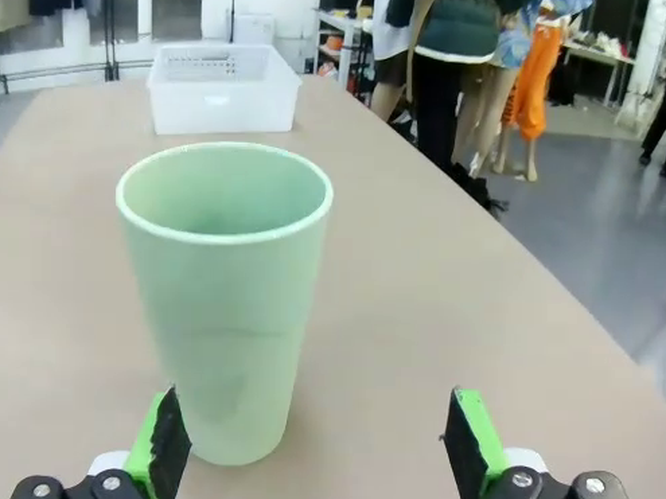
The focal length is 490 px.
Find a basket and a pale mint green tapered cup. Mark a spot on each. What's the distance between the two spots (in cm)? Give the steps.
Basket: pixel (211, 86), depth ≈ 61.8 cm
Pale mint green tapered cup: pixel (224, 217), depth ≈ 23.4 cm
Difference in the image plane ≈ 22.9 cm
Depth difference = 61.8 - 23.4 = 38.4 cm
Straight-line distance = sqrt(difference in the image plane^2 + depth difference^2) = sqrt(22.9^2 + 38.4^2) = 44.7 cm
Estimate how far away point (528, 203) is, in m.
2.532
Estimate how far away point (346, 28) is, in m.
2.784
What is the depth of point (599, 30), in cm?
454.4
